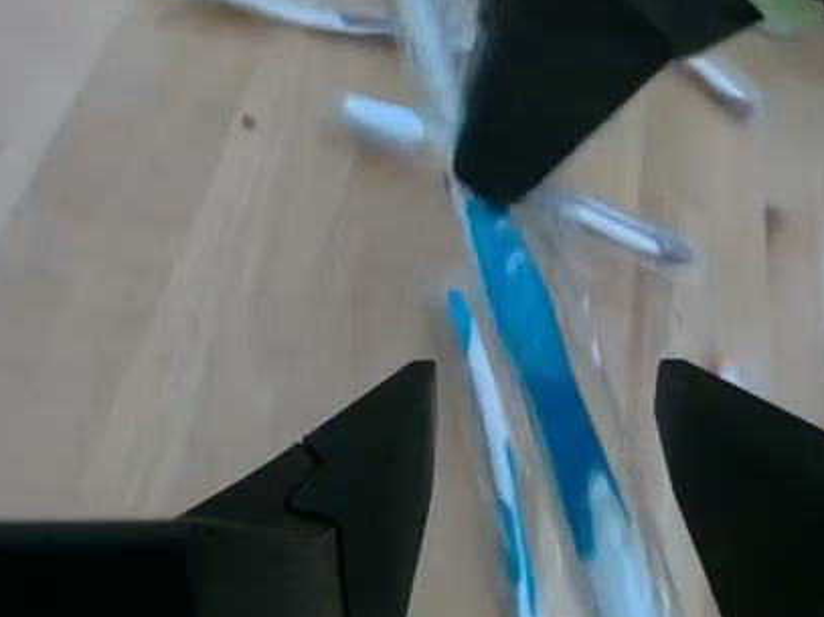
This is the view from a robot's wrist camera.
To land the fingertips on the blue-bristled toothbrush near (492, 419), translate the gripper 0 in to the left, 3 in down and 5 in forward.
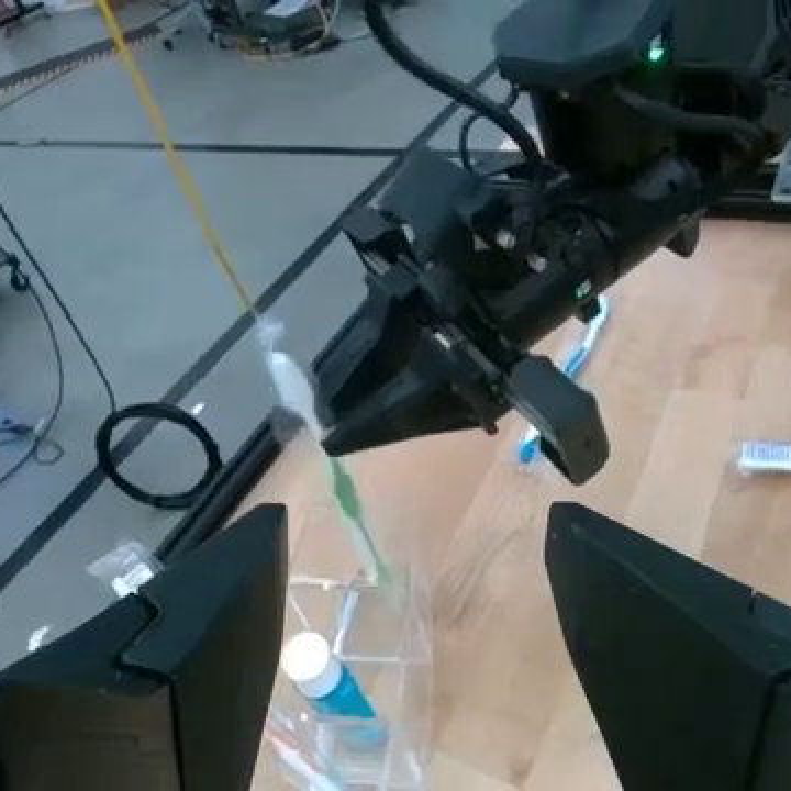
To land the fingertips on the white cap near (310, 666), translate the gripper 1 in to the left, 6 in down and 6 in forward.
